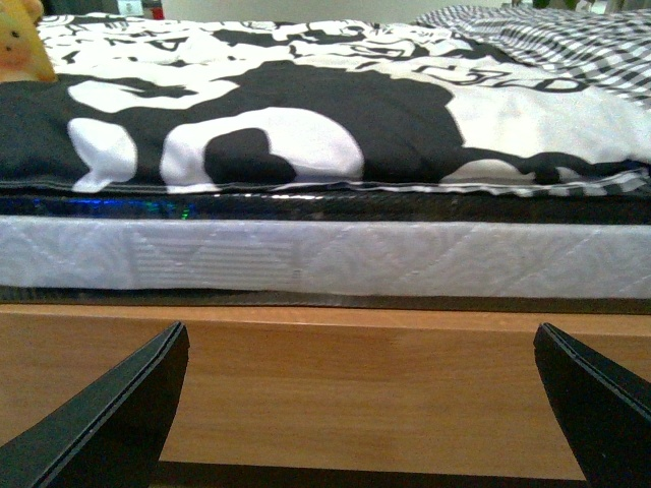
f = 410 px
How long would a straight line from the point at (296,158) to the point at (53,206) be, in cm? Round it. about 15 cm
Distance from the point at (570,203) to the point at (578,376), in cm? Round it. about 19 cm
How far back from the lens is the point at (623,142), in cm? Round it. about 25 cm
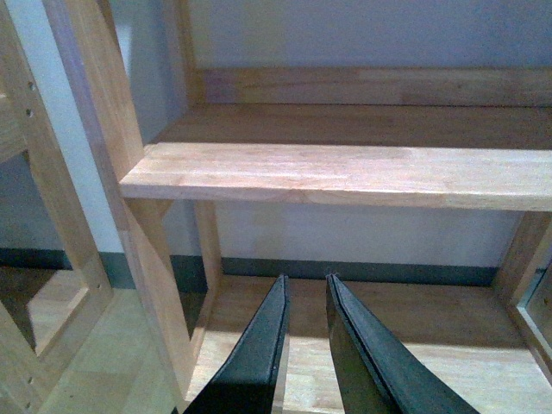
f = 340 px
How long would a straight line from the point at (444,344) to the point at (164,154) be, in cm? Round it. about 58 cm
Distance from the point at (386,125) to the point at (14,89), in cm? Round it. about 57 cm
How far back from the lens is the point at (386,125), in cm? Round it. about 46 cm
